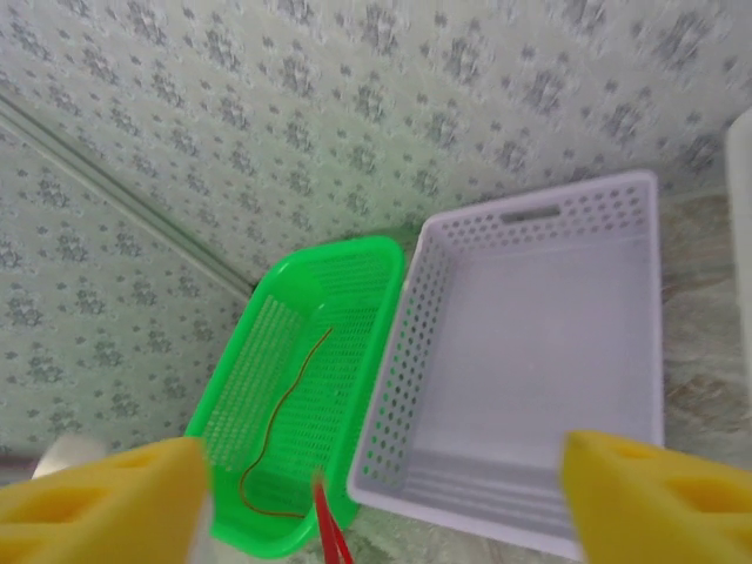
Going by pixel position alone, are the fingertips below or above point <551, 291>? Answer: below
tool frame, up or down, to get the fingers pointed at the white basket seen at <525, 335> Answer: down
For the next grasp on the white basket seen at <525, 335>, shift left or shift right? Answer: right
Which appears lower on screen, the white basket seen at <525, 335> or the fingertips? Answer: the fingertips
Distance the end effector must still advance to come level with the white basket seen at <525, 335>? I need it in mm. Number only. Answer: 356
